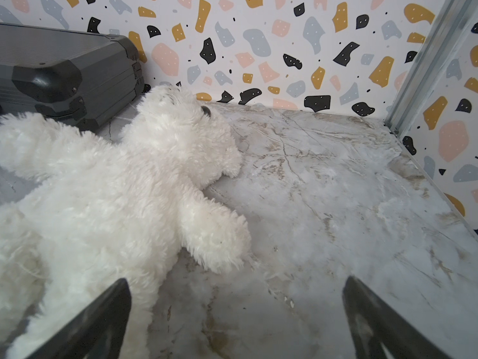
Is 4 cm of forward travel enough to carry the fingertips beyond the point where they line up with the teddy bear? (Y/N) N
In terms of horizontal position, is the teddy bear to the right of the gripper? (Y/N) N
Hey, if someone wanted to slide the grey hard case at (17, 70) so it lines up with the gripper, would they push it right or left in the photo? right
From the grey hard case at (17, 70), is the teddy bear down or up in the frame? down
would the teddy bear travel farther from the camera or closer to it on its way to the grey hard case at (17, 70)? farther
